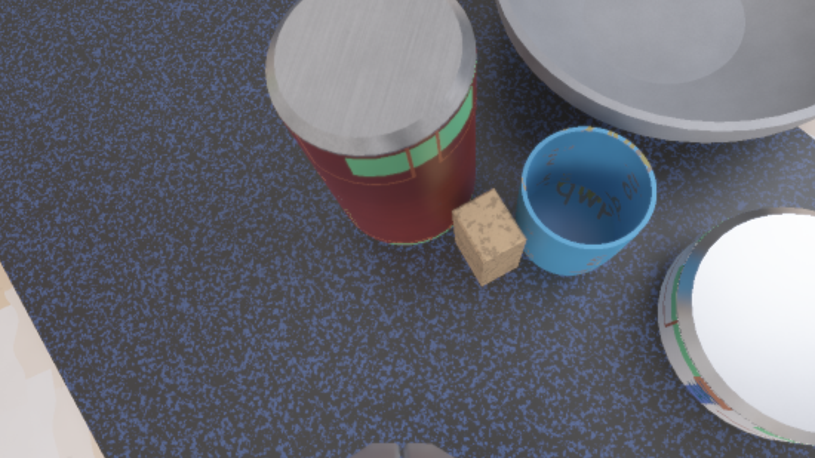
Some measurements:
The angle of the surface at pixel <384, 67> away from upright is 90 deg.
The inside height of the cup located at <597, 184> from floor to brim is 5.7 cm.
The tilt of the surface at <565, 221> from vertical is 90 deg.
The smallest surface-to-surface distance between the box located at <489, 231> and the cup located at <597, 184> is 0.5 cm.
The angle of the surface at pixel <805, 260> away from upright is 90 deg.
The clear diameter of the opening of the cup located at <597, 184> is 4.4 cm.
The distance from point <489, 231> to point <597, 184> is 7.1 cm.
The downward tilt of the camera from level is 74 deg.
